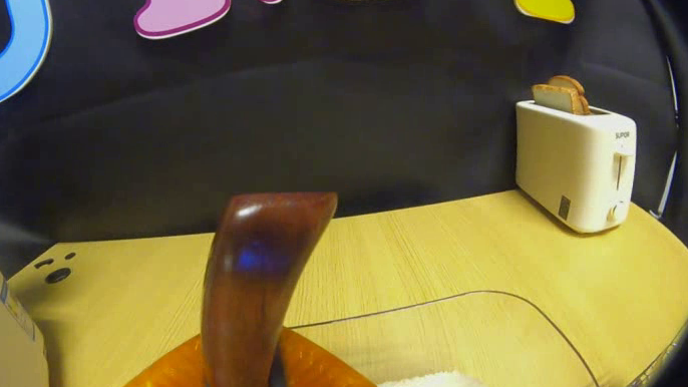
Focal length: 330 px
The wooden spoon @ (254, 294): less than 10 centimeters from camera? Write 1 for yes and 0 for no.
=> 1
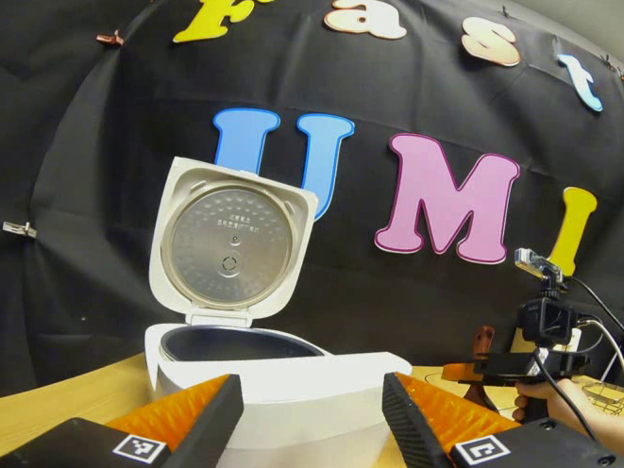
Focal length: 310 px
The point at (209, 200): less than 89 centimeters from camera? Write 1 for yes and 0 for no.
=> 1
